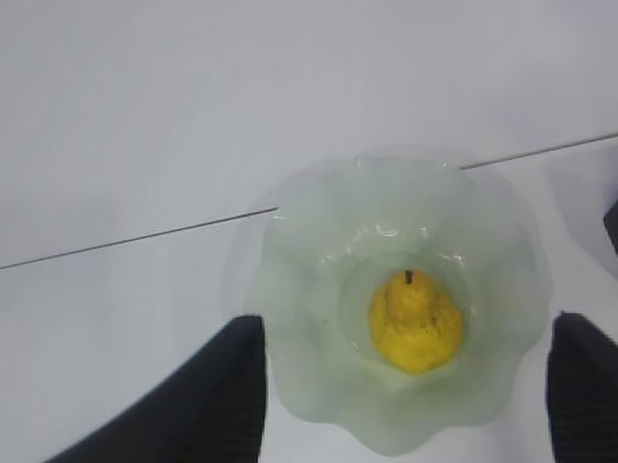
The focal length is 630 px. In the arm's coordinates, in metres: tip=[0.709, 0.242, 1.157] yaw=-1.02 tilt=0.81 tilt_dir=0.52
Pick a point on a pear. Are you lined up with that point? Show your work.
Pear: at (417, 320)
Where the gripper would land if lowered vertically: (382, 456)
Error right in the image ≈ 0.022 m
Error up in the image ≈ 0.085 m
Image right, in the arm's axes = (cos(yaw), sin(yaw)) = (cos(-1.02), sin(-1.02)) = (0.523, -0.852)
Image up, in the arm's axes = (-sin(yaw), cos(yaw)) = (0.852, 0.523)
Move = error right · image right + error up · image up = 0.022 · (0.523, -0.852) + 0.085 · (0.852, 0.523) = (0.084, 0.026) m
New position = tip + move = (0.709, 0.242) + (0.084, 0.026) = (0.793, 0.268) m
Length of the move = √(0.084² + 0.026²) = 0.088 m
Lined up (within 0.02 m)? 0.088 ≥ 0.02, so no
